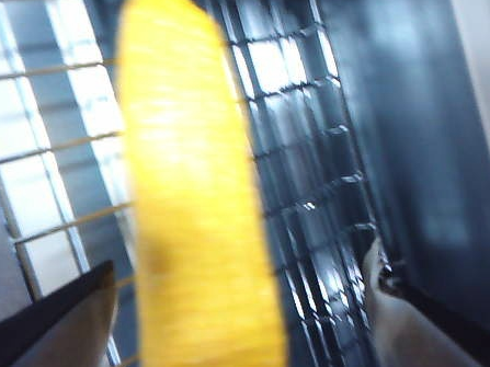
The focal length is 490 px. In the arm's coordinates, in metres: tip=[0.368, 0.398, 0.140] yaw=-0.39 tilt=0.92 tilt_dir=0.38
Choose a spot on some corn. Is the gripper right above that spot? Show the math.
Corn: at (196, 279)
Going straight down, the gripper lands at: (244, 274)
Error right in the picture ≈ 0.001 m
Error up in the picture ≈ -0.002 m
Picture right, in the arm's axes = (cos(yaw), sin(yaw)) = (cos(-0.39), sin(-0.39)) = (0.925, -0.380)
Picture up, in the arm's axes = (-sin(yaw), cos(yaw)) = (0.380, 0.925)
Move = error right × picture right + error up × picture up = 0.001 × (0.925, -0.380) + (-0.002) × (0.380, 0.925) = (0.000, -0.002) m
New position = tip + move = (0.368, 0.398) + (0.000, -0.002) = (0.368, 0.396) m
Length of the move = √(0.000² + (-0.002)²) = 0.002 m
Lined up (within 0.02 m)? 0.002 < 0.02, so yes
